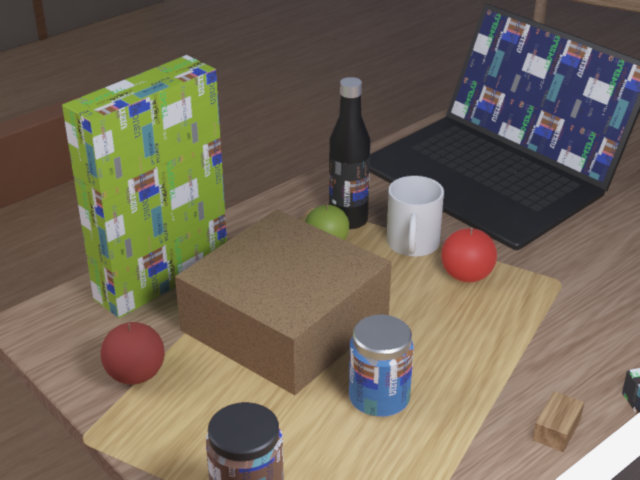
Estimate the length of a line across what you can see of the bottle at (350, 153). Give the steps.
True span ≈ 5.8 cm
Opposite edges: (329, 153), (369, 153)
Span in the image = 369 - 329 = 40 px
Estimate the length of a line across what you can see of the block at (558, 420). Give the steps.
True span ≈ 4.5 cm
Opposite edges: (541, 412), (575, 429)
Span in the image = sqrt((575 - 541)^2 + (429 - 412)^2) = 38 px
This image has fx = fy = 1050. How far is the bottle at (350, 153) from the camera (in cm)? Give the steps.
Depth = focal length * true span / span in the image = 1050 * 5.8 / 40 = 152.2 cm
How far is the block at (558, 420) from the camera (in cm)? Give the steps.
Depth = focal length * true span / span in the image = 1050 * 4.5 / 38 = 124.3 cm
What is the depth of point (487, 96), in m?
1.789
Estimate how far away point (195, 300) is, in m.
1.333
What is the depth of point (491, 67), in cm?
178.1
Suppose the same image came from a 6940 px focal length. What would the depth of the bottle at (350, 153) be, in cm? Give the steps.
Depth = focal length * true span / span in the image = 6940 * 5.8 / 40 = 1006.3 cm
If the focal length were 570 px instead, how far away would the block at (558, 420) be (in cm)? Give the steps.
Depth = focal length * true span / span in the image = 570 * 4.5 / 38 = 67.5 cm
